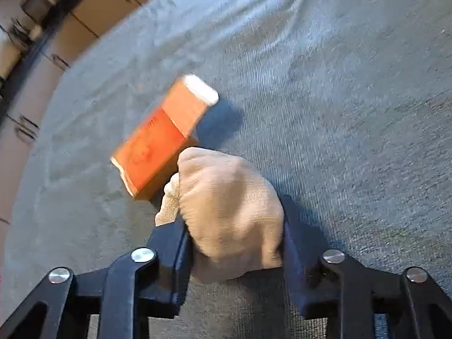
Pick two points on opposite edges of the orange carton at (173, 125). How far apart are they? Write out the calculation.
Real size: about 8.9 cm
Endpoints: (124, 185), (207, 85)
Apparent size = sqrt((207 - 124)^2 + (185 - 85)^2) = 130 px
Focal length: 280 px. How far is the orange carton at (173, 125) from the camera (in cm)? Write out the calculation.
Depth = focal length * real size / apparent size = 280 * 8.9 / 130 = 19.2 cm
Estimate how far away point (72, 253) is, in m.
0.209
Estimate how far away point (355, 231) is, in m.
0.110
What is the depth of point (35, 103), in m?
1.004
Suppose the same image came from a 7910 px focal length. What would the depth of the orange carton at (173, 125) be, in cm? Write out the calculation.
Depth = focal length * real size / apparent size = 7910 * 8.9 / 130 = 541.5 cm
